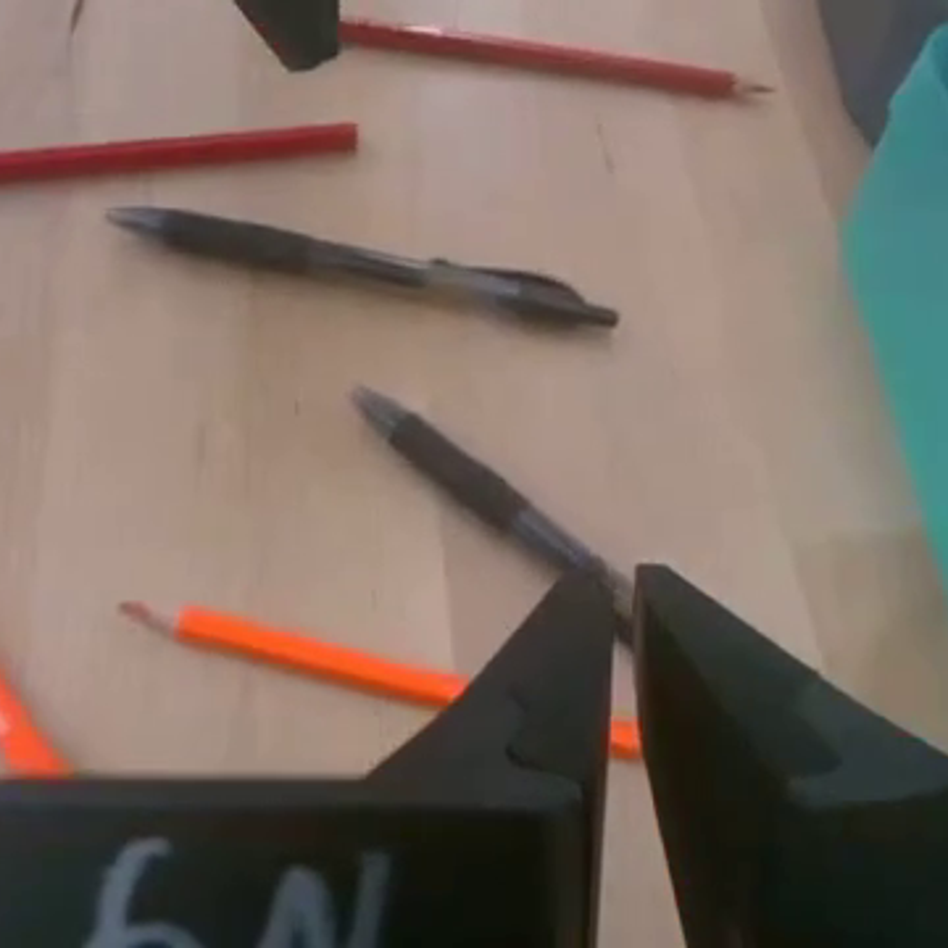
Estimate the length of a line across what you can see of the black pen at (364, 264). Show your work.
Physical size: about 14.5 cm
Edge pixels: (108, 214), (617, 314)
Size in the image = sqrt((617 - 108)^2 + (314 - 214)^2) = 519 px
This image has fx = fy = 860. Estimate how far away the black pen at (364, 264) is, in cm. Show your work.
Distance from the camera = focal length * physical size / size in the image = 860 * 14.5 / 519 = 24.0 cm
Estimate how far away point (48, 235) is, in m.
0.23
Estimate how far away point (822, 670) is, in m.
0.22
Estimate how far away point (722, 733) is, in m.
0.07
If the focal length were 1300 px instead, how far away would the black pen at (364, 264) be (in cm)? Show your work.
Distance from the camera = focal length * physical size / size in the image = 1300 * 14.5 / 519 = 36.3 cm
